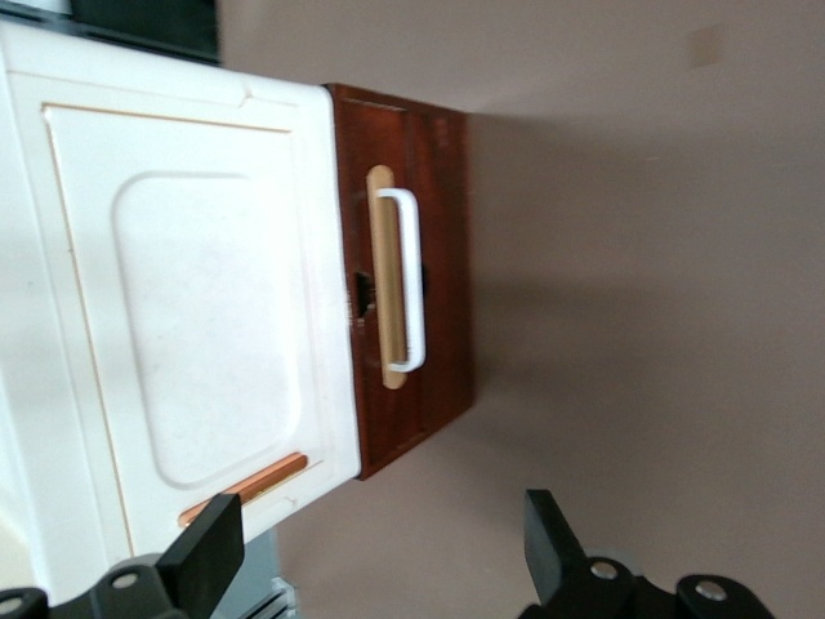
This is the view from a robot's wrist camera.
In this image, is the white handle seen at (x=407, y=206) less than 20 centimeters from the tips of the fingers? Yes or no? no
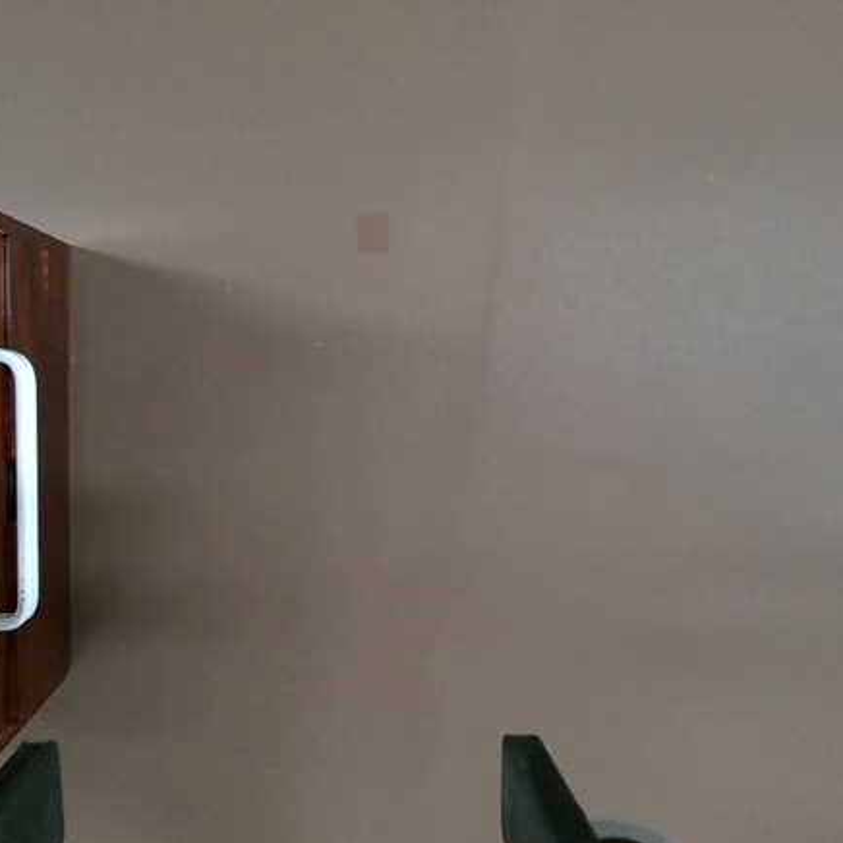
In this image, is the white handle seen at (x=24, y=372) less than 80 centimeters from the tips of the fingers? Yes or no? yes
